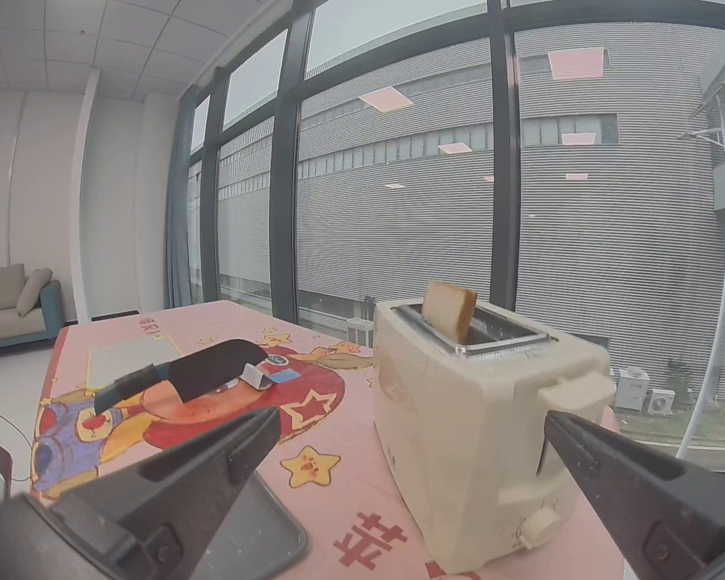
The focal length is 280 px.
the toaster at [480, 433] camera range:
12.7 centimetres
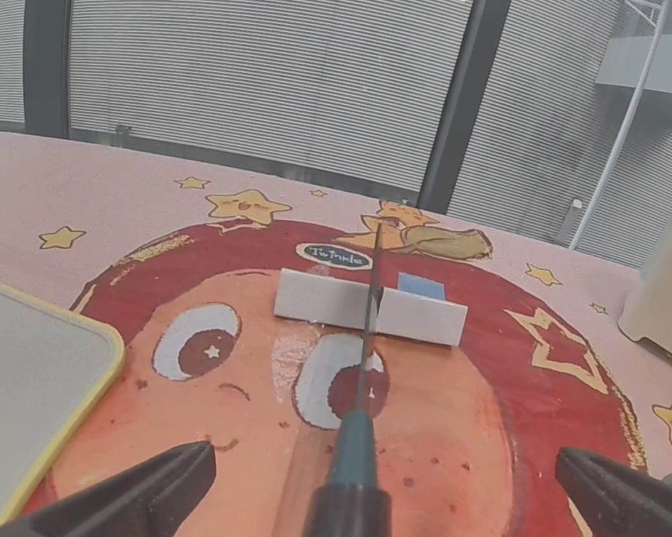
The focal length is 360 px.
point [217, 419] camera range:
15.7 centimetres
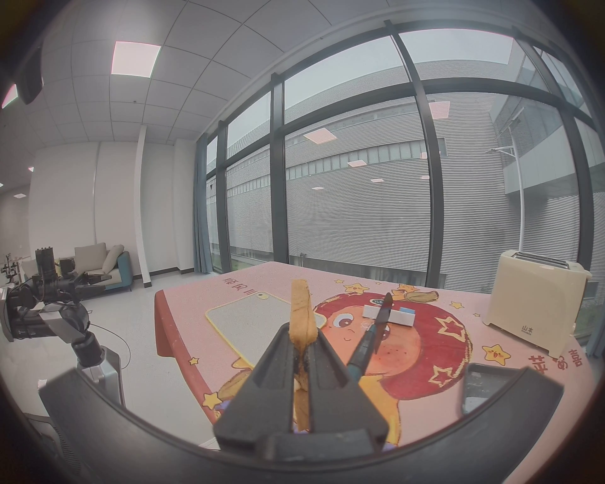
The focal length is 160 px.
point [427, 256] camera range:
100.6 centimetres
